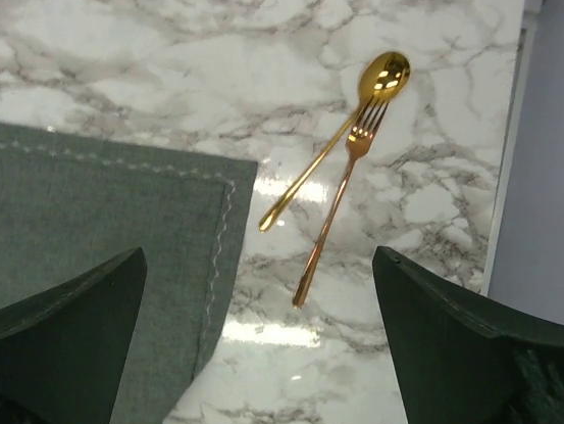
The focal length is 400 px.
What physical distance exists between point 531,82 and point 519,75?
1.13 inches

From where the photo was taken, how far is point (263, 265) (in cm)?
38.6

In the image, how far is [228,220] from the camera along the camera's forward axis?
37.8 cm

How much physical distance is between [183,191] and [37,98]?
0.152 metres

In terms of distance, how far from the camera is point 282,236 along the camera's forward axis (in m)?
0.386

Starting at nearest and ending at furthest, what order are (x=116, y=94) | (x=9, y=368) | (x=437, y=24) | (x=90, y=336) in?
1. (x=9, y=368)
2. (x=90, y=336)
3. (x=116, y=94)
4. (x=437, y=24)

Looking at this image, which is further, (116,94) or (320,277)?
(320,277)

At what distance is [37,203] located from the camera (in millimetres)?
352

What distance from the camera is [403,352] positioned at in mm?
118

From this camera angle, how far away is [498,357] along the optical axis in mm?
67

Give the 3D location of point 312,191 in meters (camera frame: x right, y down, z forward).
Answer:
(0.029, -0.020, 0.387)

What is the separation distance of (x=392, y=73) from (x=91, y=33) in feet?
0.900

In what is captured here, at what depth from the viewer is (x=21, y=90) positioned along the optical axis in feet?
1.129

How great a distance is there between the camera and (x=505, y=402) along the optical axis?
66 millimetres

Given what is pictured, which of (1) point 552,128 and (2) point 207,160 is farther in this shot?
(1) point 552,128

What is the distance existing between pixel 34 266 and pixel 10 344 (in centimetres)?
33.3

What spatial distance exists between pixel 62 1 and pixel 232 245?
10.47 inches

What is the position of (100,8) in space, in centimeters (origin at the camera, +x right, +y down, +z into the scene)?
(-16.3, -18.2, 34.9)

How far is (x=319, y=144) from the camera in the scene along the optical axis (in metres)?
0.385

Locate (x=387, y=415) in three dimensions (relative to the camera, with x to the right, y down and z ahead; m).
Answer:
(0.108, 0.208, 0.415)

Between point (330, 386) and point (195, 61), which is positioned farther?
point (330, 386)

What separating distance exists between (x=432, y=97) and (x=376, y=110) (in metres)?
0.064

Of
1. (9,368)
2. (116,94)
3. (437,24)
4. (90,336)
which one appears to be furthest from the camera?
(437,24)
